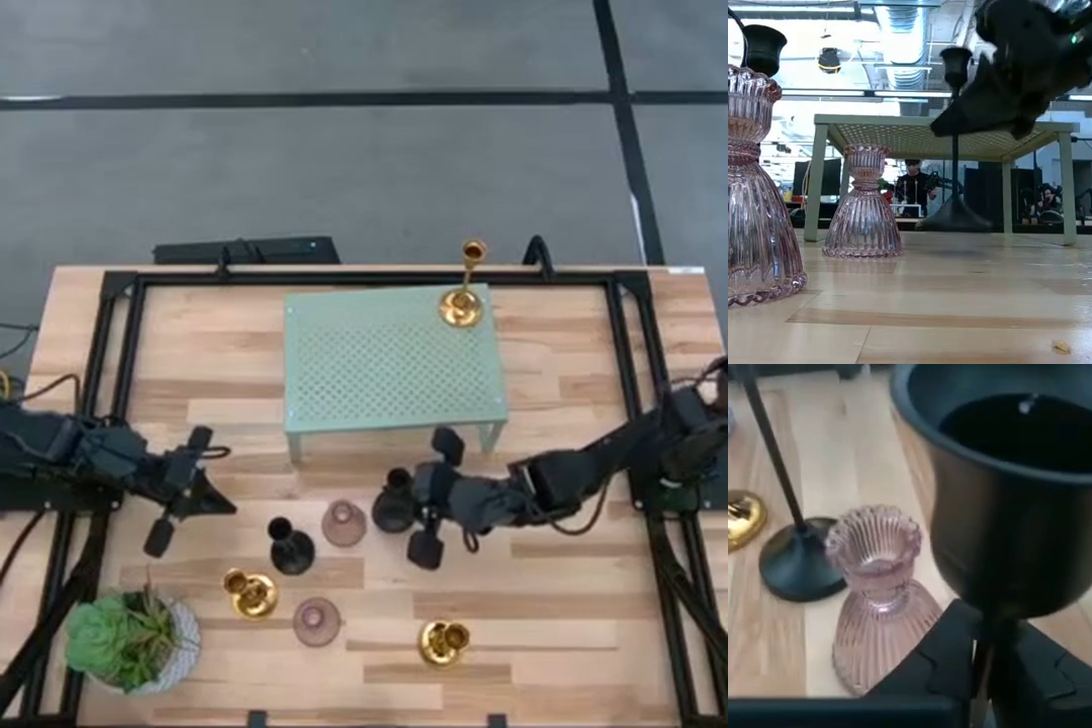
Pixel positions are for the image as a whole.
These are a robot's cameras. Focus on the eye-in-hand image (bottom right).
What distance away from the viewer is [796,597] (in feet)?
0.827

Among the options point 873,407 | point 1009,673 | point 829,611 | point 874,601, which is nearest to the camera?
point 1009,673

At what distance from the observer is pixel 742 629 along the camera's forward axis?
243mm

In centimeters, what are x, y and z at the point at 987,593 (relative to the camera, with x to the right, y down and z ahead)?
(1.4, 0.8, 7.0)

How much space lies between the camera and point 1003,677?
3.02 inches

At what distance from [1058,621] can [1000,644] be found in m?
0.169

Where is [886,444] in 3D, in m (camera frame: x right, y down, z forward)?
(-0.020, -0.092, 0.366)

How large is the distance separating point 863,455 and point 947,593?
0.166 m

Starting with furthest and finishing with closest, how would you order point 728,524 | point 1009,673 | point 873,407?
point 873,407 → point 728,524 → point 1009,673

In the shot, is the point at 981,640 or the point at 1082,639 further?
the point at 1082,639

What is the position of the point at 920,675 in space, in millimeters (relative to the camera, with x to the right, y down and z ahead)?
(2, 21, 65)

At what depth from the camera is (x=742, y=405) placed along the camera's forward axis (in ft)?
1.409

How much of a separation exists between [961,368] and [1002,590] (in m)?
0.040

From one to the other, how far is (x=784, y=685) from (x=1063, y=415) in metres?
0.198

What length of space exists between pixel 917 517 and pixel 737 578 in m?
0.129

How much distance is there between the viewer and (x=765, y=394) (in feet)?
1.460

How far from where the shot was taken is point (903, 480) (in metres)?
0.328

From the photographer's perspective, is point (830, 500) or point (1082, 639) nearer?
point (1082, 639)

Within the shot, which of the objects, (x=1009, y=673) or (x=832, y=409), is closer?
(x=1009, y=673)

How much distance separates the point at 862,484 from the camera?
1.076 feet

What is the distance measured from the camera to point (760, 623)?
0.245 m

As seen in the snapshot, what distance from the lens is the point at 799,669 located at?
0.730ft

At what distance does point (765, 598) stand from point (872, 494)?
11.3 cm
